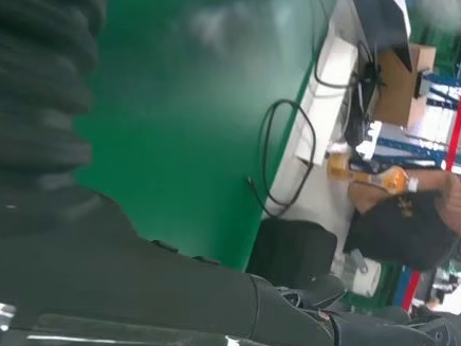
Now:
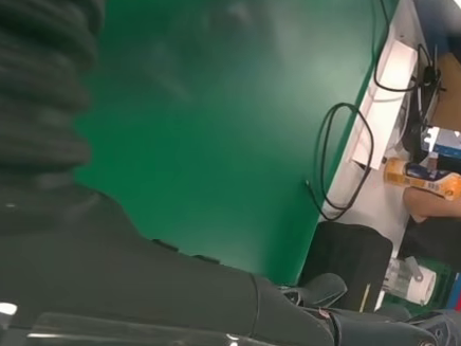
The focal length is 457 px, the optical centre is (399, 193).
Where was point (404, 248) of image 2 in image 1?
[349, 241]
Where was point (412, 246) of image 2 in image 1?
[357, 239]
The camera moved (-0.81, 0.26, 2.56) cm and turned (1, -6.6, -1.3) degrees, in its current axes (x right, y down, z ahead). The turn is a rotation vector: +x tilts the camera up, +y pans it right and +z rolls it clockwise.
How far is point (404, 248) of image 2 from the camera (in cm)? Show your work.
Same point in image 1: (349, 241)
Lens distortion: small
Without the rotation = (349, 241) rotated by (-1, 6.6, 1.3) degrees = (401, 248)
Shift in x = 401 - 404 = -3 px, too small to triangulate
Estimated depth ≈ 122.8 cm
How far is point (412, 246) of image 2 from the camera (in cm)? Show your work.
Same point in image 1: (357, 239)
Lens distortion: small
Without the rotation = (357, 239) rotated by (-1, 6.6, 1.3) degrees = (409, 247)
Shift in x = 409 - 412 = -3 px, too small to triangulate
Estimated depth ≈ 122.2 cm
